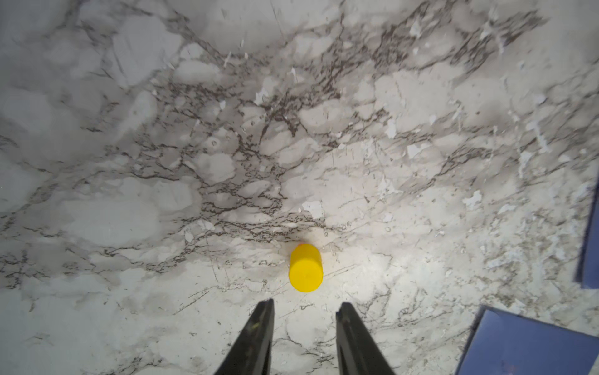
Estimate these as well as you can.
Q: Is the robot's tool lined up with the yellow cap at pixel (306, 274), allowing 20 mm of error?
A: No
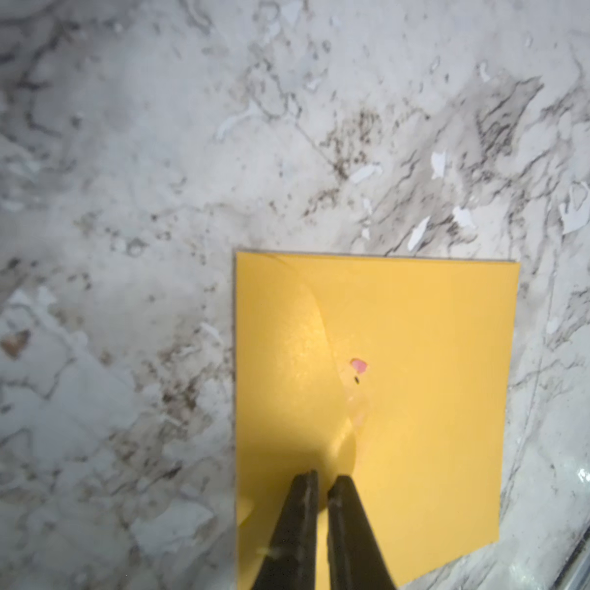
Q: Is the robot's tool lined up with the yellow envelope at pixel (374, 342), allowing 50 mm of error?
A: Yes
